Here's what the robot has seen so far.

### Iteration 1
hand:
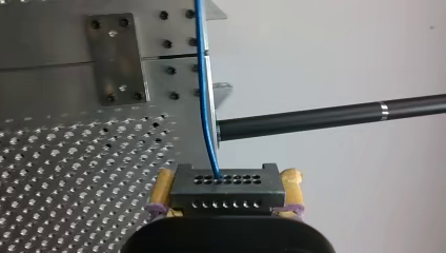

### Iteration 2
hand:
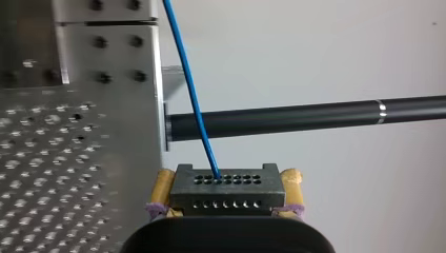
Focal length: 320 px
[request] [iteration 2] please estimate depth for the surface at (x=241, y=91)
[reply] The camera is 34.4 centimeters from the surface at (x=241, y=91).
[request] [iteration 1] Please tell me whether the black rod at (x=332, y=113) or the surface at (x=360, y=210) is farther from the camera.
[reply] That would be the surface at (x=360, y=210).
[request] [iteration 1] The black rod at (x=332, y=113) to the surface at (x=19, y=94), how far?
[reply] My estimate is 39.7 centimeters.
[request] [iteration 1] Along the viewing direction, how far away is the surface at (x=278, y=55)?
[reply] It's 41.2 centimeters away.
